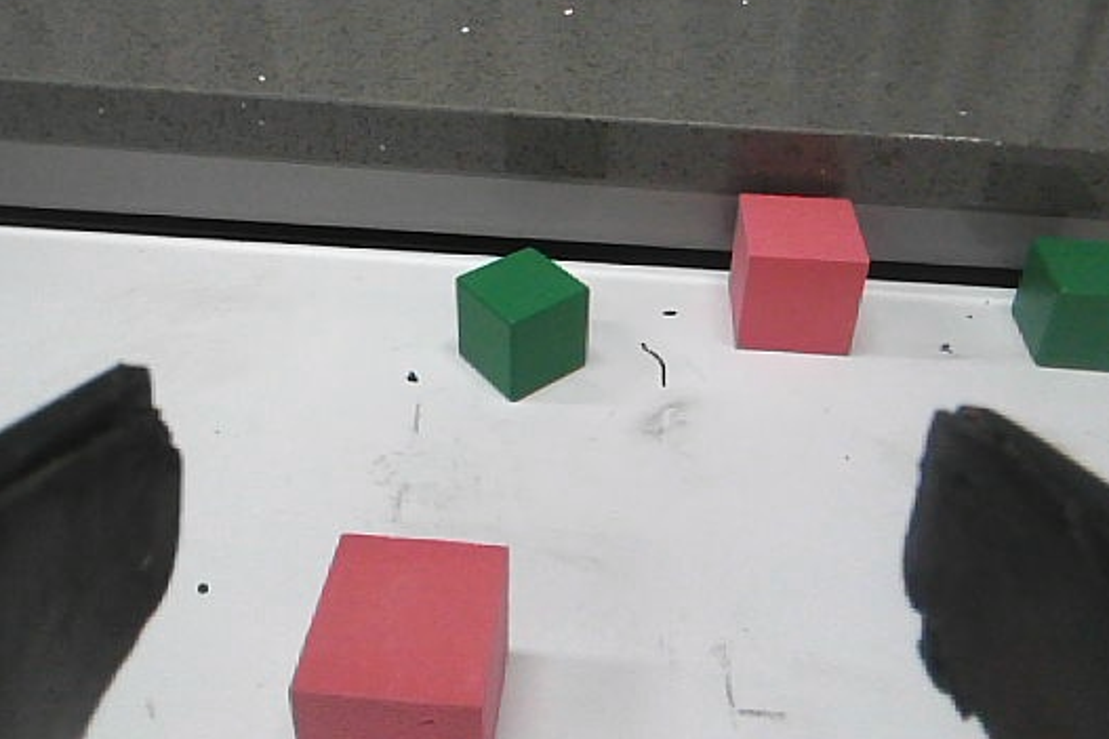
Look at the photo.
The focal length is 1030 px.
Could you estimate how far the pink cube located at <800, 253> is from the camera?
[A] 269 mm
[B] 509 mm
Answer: B
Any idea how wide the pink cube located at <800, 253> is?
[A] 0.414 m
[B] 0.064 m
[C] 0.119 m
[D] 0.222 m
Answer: B
